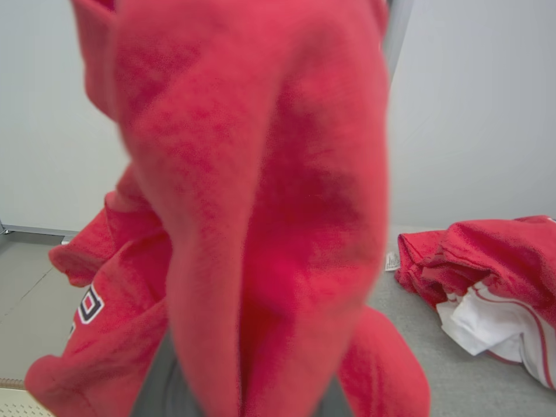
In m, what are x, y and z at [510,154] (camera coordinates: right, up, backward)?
(0.521, 0.121, -0.684)

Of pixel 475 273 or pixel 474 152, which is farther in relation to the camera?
pixel 474 152

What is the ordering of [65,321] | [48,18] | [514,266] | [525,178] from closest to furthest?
[514,266], [48,18], [65,321], [525,178]

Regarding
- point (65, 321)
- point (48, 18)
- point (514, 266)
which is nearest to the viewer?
point (514, 266)

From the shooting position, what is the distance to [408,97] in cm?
61.7

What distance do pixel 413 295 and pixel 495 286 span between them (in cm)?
10.2

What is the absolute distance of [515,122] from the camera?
0.645 metres

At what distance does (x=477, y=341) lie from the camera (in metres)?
0.240

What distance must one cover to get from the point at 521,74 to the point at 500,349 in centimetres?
59.4

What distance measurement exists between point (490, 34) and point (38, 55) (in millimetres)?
914

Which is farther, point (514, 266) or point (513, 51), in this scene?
point (513, 51)

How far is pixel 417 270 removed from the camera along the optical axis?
310mm

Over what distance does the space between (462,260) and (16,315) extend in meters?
0.874

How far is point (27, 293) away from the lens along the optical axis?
65.8cm

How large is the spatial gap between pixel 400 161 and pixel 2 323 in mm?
999

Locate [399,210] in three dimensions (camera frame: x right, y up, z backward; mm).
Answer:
(303, -5, -757)

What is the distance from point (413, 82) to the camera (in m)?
0.603

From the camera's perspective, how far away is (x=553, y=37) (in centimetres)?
55.9

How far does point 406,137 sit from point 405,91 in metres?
0.100

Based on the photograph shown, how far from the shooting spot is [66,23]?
1.679 feet

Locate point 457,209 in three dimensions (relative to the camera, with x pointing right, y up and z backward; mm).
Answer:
(447, -3, -760)

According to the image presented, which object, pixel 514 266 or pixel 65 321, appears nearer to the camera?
pixel 514 266

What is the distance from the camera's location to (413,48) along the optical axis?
1.873 ft
